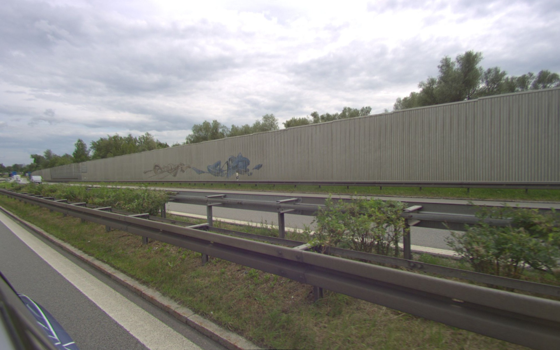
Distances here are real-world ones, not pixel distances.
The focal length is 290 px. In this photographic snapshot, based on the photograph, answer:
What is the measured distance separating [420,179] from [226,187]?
15.0 m

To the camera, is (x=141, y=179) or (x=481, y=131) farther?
(x=141, y=179)

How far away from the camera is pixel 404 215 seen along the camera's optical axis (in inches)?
126

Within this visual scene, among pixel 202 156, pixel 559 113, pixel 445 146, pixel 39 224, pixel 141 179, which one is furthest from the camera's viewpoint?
pixel 141 179

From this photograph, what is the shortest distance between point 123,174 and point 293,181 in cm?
3785

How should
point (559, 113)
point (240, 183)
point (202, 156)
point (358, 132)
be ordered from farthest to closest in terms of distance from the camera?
point (202, 156)
point (240, 183)
point (358, 132)
point (559, 113)

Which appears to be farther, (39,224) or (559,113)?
(559,113)

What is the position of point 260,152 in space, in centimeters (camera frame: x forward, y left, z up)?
(2424, 131, 174)

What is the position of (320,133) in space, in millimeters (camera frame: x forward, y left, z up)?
(20059, -3077, 2737)

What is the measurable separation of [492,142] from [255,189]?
1445 cm

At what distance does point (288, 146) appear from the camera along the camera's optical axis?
22.1 metres

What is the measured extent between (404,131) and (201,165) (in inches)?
824

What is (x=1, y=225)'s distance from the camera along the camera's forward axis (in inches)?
378

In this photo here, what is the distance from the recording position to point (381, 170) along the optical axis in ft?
56.4

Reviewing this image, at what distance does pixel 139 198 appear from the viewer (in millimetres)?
6994

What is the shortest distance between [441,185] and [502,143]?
11.1 ft

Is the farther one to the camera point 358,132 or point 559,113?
point 358,132

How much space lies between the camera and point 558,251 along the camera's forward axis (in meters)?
2.19

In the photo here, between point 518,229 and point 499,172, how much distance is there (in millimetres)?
13716

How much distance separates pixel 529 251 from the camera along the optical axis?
2.26 metres

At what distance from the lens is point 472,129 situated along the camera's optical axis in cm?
1410

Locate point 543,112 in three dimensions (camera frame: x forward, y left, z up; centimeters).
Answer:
(1241, -1144, 256)

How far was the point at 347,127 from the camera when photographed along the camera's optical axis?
18.6 metres
